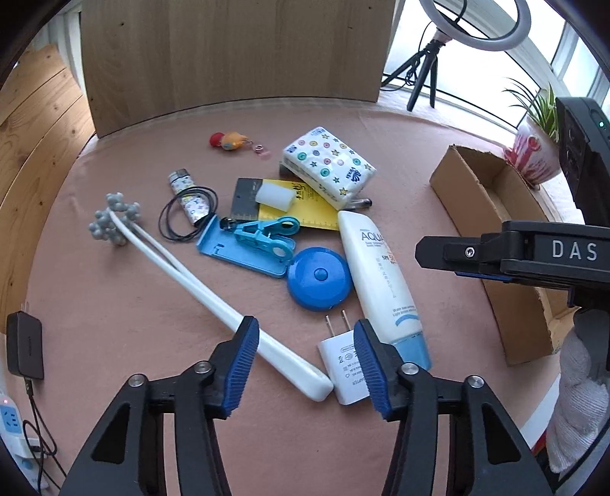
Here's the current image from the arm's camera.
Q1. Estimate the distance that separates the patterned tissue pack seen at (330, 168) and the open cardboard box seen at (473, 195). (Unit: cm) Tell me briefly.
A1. It comes to 15.4 cm.

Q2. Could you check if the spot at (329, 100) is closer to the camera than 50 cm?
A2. yes

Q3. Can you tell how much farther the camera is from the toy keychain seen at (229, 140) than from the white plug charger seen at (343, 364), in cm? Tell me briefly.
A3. Just about 10.1 cm.

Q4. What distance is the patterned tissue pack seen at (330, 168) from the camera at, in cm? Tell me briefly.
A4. Close to 19.3 cm.

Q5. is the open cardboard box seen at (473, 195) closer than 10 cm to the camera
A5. no

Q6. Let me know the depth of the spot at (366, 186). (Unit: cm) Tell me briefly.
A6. It's 24.7 cm away.

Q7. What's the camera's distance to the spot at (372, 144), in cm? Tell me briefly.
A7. It's about 29.2 cm away.

